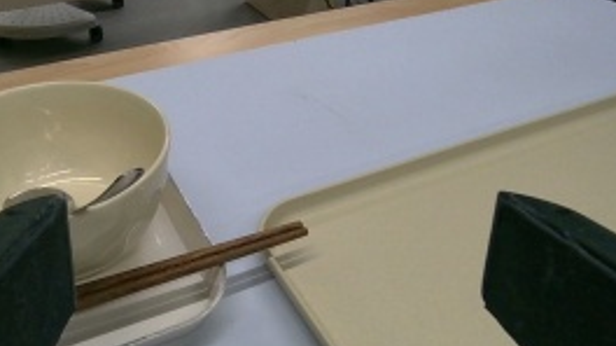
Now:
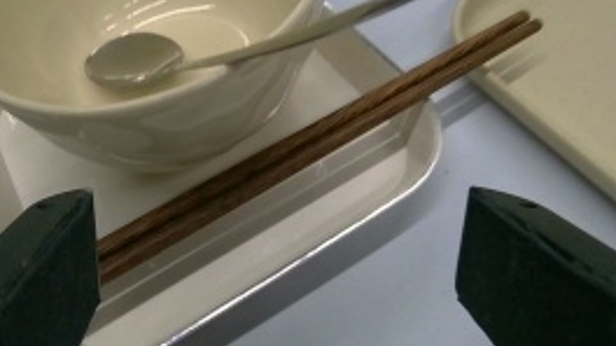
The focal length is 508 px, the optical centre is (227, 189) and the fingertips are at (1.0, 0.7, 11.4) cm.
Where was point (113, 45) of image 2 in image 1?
[29, 193]
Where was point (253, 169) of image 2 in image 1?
[88, 290]
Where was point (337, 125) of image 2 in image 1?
[154, 271]
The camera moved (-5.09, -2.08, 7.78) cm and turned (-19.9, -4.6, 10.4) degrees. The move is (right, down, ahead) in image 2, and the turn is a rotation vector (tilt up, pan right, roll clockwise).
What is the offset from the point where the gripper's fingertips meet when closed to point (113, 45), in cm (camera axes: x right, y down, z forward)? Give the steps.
Same point in image 1: (29, 193)
Lens distortion: small
With the camera's turn undone = (29, 193) rotated by (19.9, 4.6, -10.4) degrees = (54, 47)
Disparity in x = 54 - 113 = -59 px
Pixels from centre = 54 - 227 = -173 px
Depth = (focal length * move right - pixels from centre * move ahead) / disparity = (508 * (-5.09) - (-173) * 7.78) / (-59) = (-2585.72 - (-1345.94)) / (-59) = -1239.78 / (-59) = 21.0 cm
Right of the camera = (x - centre x) * depth / focal length = (113 - 227) * 21.0 / 508 = -4.7 cm
Down from the camera = (y - centre y) * depth / focal length = (45 - 189) * 21.0 / 508 = -6.0 cm
Offset = (right, down, depth) - fingertips = (-4.7, -6.0, 21.0) - (1.0, 0.7, 11.4) = (-5.7, -6.7, 9.6) cm
Would closing now pinch that exact spot? no
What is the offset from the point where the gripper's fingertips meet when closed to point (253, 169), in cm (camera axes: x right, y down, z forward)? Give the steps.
Same point in image 1: (88, 290)
Lens distortion: small
With the camera's turn undone = (88, 290) rotated by (19.9, 4.6, -10.4) degrees = (137, 131)
Disparity in x = 137 - 253 = -116 px
Pixels from centre = 137 - 227 = -90 px
Depth = (focal length * move right - pixels from centre * move ahead) / disparity = (508 * (-5.09) - (-90) * 7.78) / (-116) = (-2585.72 - (-700.2)) / (-116) = -1885.52 / (-116) = 16.3 cm
Right of the camera = (x - centre x) * depth / focal length = (253 - 227) * 16.3 / 508 = 0.8 cm
Down from the camera = (y - centre y) * depth / focal length = (169 - 189) * 16.3 / 508 = -0.6 cm
Offset = (right, down, depth) - fingertips = (0.8, -0.6, 16.3) - (1.0, 0.7, 11.4) = (-0.2, -1.3, 4.9) cm
Would closing now pinch that exact spot? no
